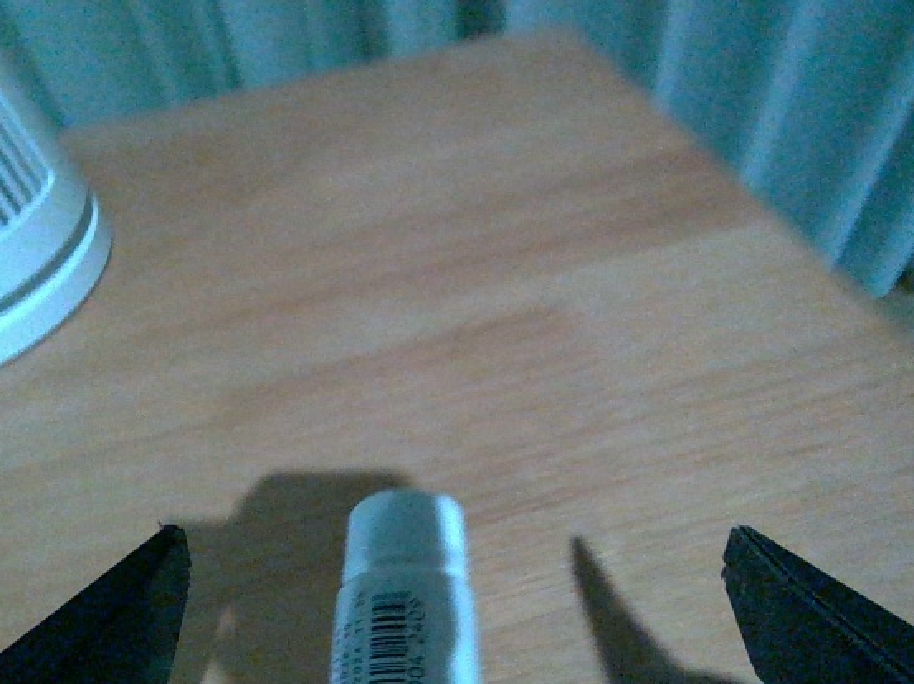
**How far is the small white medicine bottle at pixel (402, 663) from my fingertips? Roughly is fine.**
approx. 0.02 meters

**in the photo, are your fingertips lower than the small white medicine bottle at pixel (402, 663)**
no

